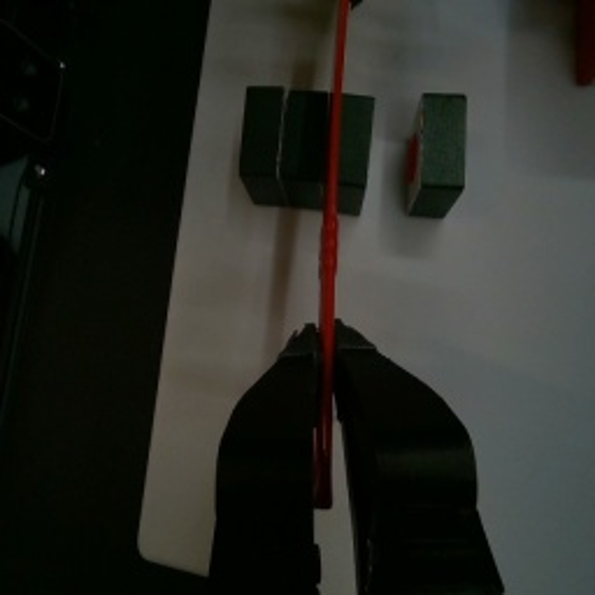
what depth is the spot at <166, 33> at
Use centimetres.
23.0 cm, roughly.

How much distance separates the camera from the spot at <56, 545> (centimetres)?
Estimated at 20.9 cm.

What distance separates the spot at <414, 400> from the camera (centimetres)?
Around 8.3 cm.

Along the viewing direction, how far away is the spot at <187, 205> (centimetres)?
Somewhere near 21.7 cm.

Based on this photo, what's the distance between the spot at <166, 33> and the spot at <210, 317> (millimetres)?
It's about 140 mm.

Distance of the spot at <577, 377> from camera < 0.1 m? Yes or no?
No.

